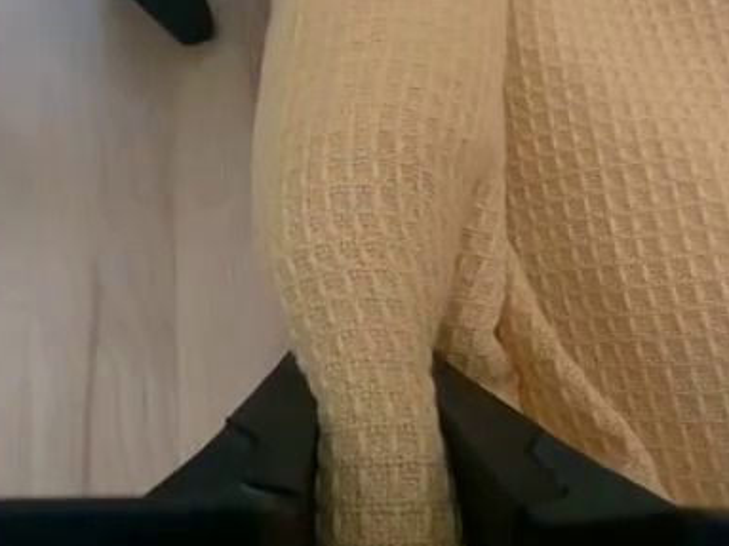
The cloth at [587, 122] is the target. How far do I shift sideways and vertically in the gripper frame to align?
right 3.8 cm / up 4.1 cm
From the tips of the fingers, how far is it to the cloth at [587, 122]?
approx. 5.8 cm
